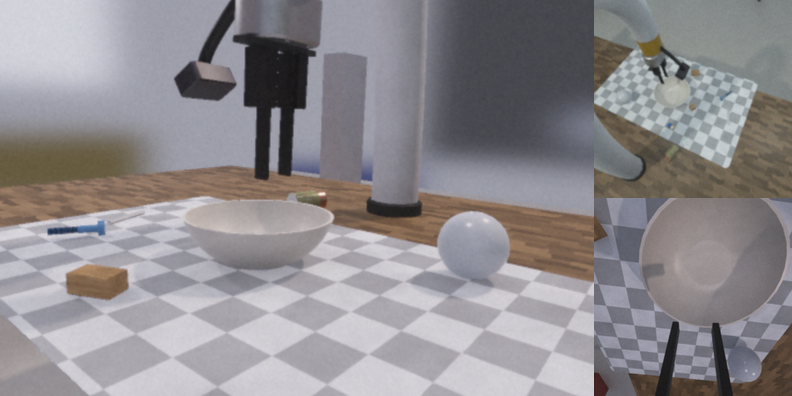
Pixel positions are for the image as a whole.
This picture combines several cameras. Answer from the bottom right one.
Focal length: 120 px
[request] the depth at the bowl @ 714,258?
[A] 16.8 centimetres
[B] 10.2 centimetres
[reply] [A]
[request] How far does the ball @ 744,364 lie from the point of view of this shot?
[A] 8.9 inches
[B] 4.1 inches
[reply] [A]
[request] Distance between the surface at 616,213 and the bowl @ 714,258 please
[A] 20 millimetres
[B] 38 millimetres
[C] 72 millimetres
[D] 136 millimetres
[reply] [D]
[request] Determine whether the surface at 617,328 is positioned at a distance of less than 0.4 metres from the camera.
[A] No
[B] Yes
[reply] [B]
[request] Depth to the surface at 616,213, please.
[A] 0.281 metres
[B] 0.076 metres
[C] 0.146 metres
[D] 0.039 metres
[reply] [C]
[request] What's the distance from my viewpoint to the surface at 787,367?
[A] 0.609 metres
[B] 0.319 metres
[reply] [B]
